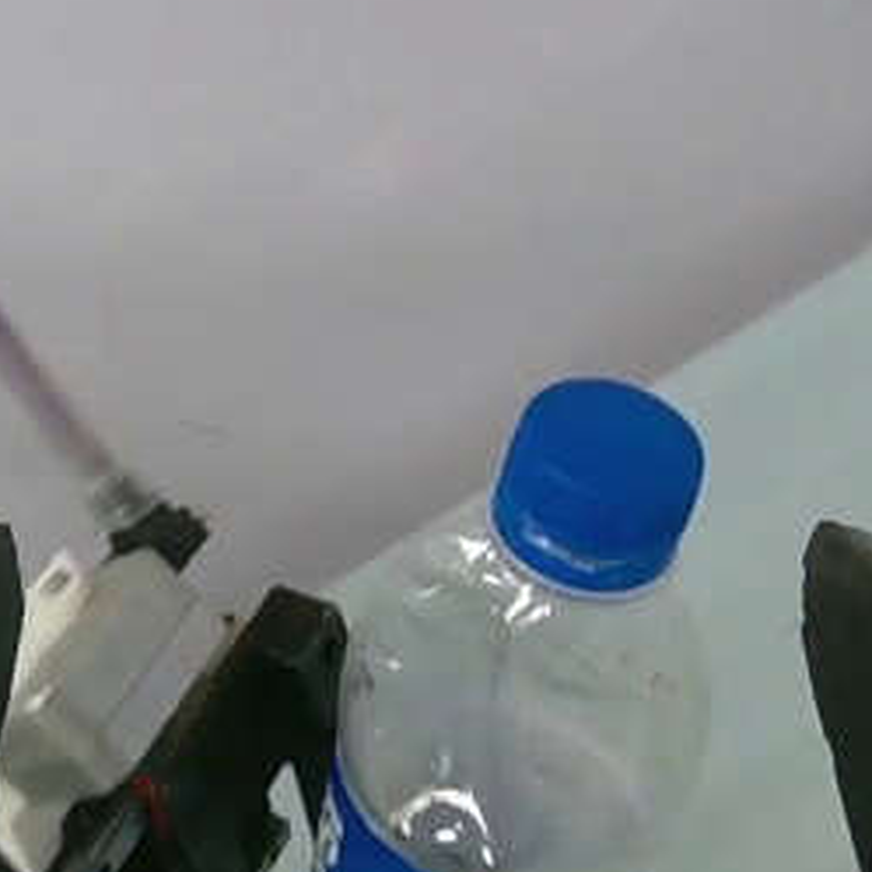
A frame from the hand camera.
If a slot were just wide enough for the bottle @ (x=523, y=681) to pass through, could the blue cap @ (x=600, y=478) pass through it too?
yes

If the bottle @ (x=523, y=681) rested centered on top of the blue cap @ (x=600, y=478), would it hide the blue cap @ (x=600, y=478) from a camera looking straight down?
yes

